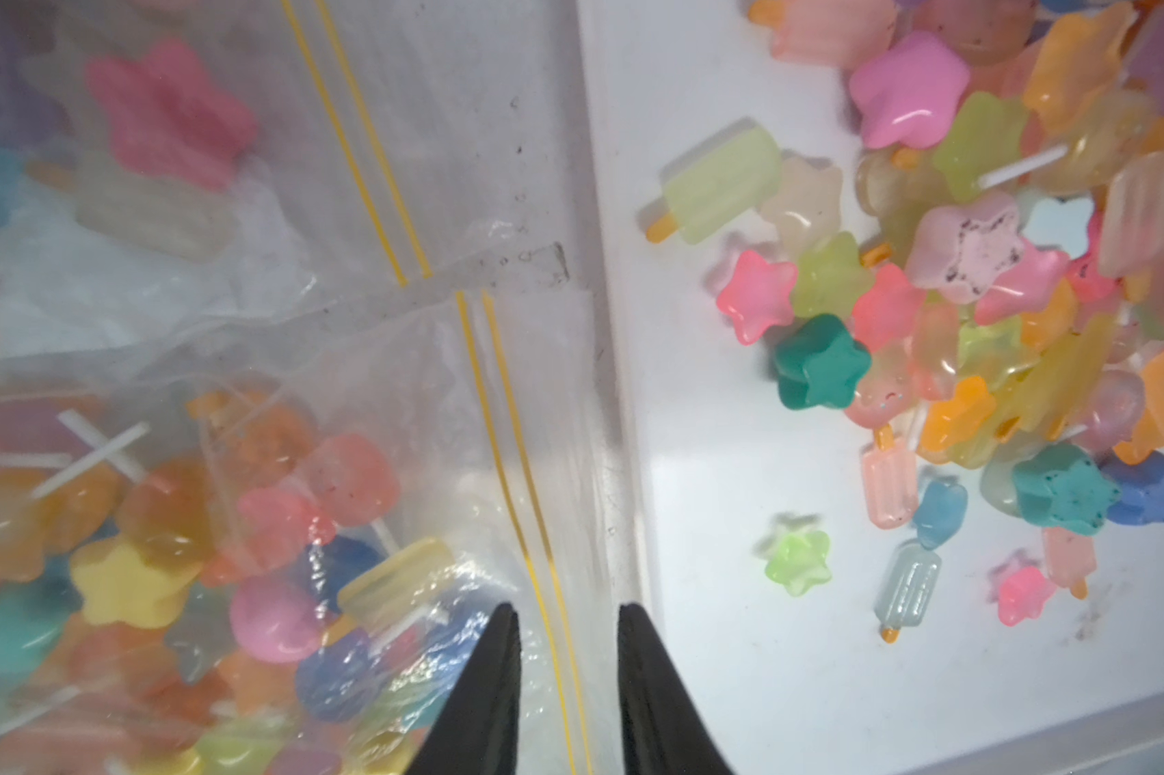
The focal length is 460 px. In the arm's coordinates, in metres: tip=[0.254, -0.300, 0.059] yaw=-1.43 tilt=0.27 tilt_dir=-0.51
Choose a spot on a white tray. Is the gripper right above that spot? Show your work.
White tray: pixel (976, 704)
Spot straight below the gripper: (556, 522)
Offset right in the image ≈ 0.166 m
Offset up in the image ≈ -0.093 m
Image right, in the arm's axes = (cos(yaw), sin(yaw)) = (cos(-1.43), sin(-1.43)) = (0.140, -0.990)
Image up, in the arm's axes = (-sin(yaw), cos(yaw)) = (0.990, 0.140)
Move = offset right × image right + offset up × image up = 0.166 × (0.140, -0.990) + (-0.093) × (0.990, 0.140) = (-0.069, -0.177) m
New position = tip + move = (0.254, -0.300) + (-0.069, -0.177) = (0.185, -0.477) m
Distance to move = √((-0.069)² + (-0.177)²) = 0.190 m
Lined up (within 0.02 m)? 0.190 ≥ 0.02, so no
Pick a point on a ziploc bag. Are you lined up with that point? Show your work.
Ziploc bag: pixel (228, 561)
Spot straight below the gripper: (556, 522)
Offset right in the image ≈ -0.078 m
Offset up in the image ≈ 0.006 m (measured parallel to the ground, though from here the point appears below the landing spot)
Image right, in the arm's axes = (cos(yaw), sin(yaw)) = (cos(-1.43), sin(-1.43)) = (0.140, -0.990)
Image up, in the arm's axes = (-sin(yaw), cos(yaw)) = (0.990, 0.140)
Move = offset right × image right + offset up × image up = -0.078 × (0.140, -0.990) + 0.006 × (0.990, 0.140) = (-0.005, 0.078) m
New position = tip + move = (0.254, -0.300) + (-0.005, 0.078) = (0.249, -0.222) m
Distance to move = √((-0.005)² + 0.078²) = 0.078 m
Lined up (within 0.02 m)? 0.078 ≥ 0.02, so no
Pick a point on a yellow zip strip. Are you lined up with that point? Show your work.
Yellow zip strip: pixel (310, 63)
Spot straight below the gripper: (556, 522)
Offset right in the image ≈ -0.048 m
Offset up in the image ≈ 0.105 m
Image right, in the arm's axes = (cos(yaw), sin(yaw)) = (cos(-1.43), sin(-1.43)) = (0.140, -0.990)
Image up, in the arm's axes = (-sin(yaw), cos(yaw)) = (0.990, 0.140)
Move = offset right × image right + offset up × image up = -0.048 × (0.140, -0.990) + 0.105 × (0.990, 0.140) = (0.097, 0.062) m
New position = tip + move = (0.254, -0.300) + (0.097, 0.062) = (0.351, -0.238) m
Distance to move = √(0.097² + 0.062²) = 0.115 m
Lined up (within 0.02 m)? 0.115 ≥ 0.02, so no
